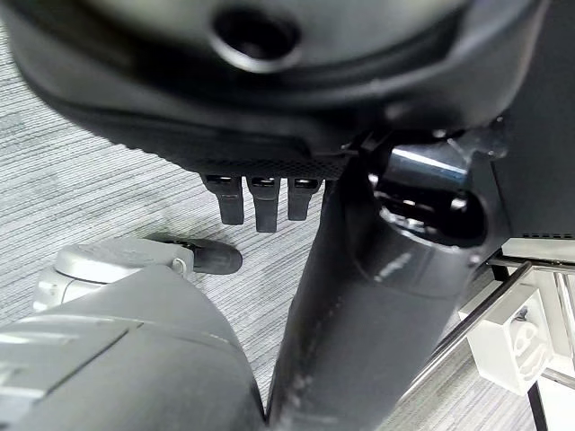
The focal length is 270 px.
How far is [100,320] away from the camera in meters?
0.119

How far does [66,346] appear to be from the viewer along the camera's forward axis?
0.100m

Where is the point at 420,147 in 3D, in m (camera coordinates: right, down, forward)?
(0.029, -0.019, 0.067)

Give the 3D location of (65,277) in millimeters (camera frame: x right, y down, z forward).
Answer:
(-206, 46, 240)

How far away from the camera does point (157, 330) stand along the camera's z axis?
11.6 cm

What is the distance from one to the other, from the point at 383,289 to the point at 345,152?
0.121ft

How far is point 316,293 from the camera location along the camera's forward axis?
80 mm

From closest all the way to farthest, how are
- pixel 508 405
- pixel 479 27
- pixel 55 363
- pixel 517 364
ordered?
pixel 479 27
pixel 55 363
pixel 517 364
pixel 508 405

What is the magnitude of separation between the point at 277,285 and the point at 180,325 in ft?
1.993

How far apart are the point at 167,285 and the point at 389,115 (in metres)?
0.153

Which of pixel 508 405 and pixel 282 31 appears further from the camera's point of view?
pixel 508 405

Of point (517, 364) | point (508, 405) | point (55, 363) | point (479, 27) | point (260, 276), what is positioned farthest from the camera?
point (508, 405)

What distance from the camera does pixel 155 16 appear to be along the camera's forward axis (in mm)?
46

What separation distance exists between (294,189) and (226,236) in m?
0.557

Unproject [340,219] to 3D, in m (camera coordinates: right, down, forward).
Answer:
(0.011, -0.002, 0.072)

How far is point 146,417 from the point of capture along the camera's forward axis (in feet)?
0.261

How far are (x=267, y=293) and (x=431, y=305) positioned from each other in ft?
2.211

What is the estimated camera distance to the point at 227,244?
65.9 cm

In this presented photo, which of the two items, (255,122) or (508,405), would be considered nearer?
(255,122)

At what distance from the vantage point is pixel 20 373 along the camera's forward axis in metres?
0.083

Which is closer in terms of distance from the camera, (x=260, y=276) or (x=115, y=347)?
(x=115, y=347)

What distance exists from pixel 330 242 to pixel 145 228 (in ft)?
2.037

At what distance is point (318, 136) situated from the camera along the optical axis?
67mm
